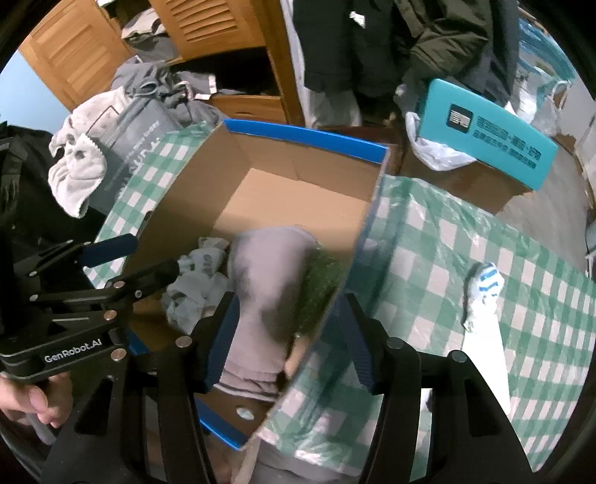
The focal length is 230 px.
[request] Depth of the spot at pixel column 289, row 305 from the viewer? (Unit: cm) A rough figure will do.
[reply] I'd say 24 cm.
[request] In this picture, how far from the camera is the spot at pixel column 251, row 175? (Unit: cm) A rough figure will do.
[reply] It's about 37 cm away.
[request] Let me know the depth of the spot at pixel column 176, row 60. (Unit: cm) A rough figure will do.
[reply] 64 cm, roughly.
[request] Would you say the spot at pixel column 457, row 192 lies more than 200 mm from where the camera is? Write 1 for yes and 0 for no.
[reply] 1
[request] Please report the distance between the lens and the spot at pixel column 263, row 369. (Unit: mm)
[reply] I'd say 199 mm.
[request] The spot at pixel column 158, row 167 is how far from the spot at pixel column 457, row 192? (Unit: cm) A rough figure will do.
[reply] Best guess: 74 cm.
